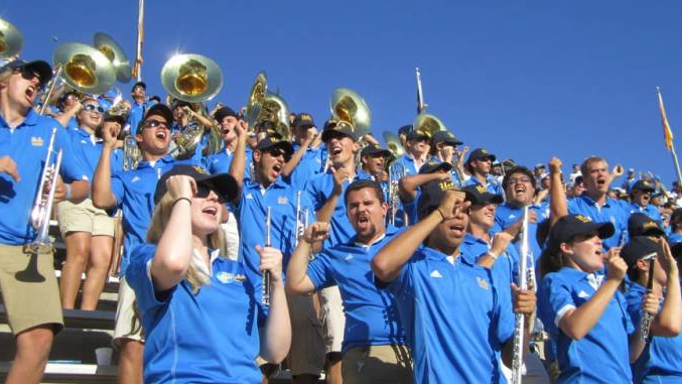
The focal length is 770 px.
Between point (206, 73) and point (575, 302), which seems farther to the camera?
point (206, 73)

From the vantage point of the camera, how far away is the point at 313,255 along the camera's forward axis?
5.58 m

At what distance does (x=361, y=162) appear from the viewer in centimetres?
849

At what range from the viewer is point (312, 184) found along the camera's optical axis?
7096 millimetres

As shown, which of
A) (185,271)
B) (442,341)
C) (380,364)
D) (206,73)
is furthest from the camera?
(206,73)

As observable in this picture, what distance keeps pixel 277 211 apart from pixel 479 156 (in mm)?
3573

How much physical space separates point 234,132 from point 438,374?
455 centimetres

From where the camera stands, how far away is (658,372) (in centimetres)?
473

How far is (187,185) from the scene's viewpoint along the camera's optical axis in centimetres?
339

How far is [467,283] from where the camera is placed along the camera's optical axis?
410cm

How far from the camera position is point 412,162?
962 centimetres

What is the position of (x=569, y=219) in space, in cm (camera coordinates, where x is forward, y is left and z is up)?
(484, -144, -17)

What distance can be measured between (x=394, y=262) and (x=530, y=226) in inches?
151

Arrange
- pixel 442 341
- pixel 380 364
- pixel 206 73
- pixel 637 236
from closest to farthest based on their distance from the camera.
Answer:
pixel 442 341, pixel 380 364, pixel 637 236, pixel 206 73

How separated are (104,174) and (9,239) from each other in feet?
3.61

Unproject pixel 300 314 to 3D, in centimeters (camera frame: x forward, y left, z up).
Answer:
(586, 30, -93)

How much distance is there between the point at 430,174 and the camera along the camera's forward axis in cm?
762

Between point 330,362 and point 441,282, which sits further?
point 330,362

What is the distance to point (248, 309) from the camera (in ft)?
11.8

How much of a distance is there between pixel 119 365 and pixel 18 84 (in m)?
1.98

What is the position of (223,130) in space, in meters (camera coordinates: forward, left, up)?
(8.49, 1.28, 0.67)

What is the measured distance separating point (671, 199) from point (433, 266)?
15069mm

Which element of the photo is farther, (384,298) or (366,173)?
(366,173)
